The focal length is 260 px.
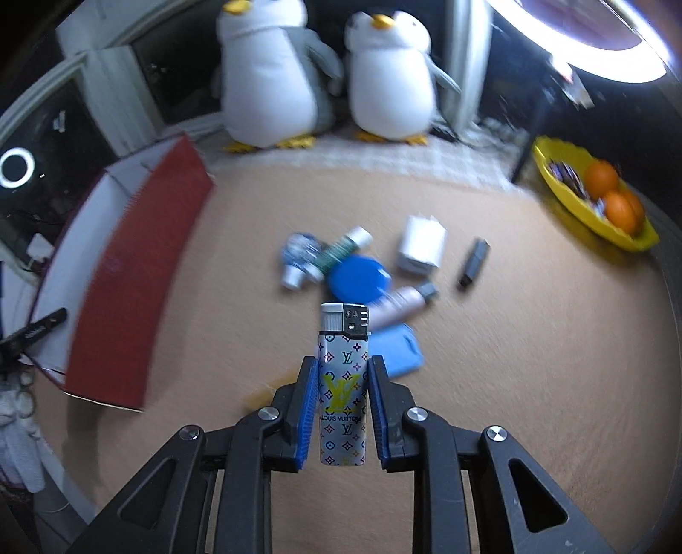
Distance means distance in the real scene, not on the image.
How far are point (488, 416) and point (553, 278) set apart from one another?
169 millimetres

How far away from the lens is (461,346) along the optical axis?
0.20 m

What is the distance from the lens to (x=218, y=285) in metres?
0.24

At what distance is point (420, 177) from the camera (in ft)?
0.97

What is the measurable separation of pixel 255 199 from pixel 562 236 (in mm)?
396

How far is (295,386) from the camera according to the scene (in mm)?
92

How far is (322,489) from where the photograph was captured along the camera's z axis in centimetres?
15.6

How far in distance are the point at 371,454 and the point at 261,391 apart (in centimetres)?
9.5

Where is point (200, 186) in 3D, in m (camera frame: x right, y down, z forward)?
(-0.190, -0.145, 0.290)

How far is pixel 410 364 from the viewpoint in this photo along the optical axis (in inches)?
7.51

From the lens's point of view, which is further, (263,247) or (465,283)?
(263,247)

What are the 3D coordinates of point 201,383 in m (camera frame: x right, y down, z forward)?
(-0.125, 0.078, 0.199)

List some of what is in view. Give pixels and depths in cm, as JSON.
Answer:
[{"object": "black cylinder", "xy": [473, 267], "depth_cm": 21.5}, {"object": "dark red box", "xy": [132, 277], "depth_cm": 18.8}, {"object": "blue phone stand", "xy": [397, 350], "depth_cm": 19.6}, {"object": "pink bottle", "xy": [405, 305], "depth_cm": 20.1}, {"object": "blue disc", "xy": [359, 281], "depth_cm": 21.7}, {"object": "white patterned lighter", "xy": [343, 384], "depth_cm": 11.1}]

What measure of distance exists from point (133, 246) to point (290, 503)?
0.26m

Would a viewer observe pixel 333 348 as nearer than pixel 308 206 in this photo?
Yes

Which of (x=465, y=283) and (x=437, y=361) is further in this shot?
(x=465, y=283)

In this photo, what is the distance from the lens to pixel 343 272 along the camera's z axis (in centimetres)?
22.2

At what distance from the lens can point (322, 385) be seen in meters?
0.11
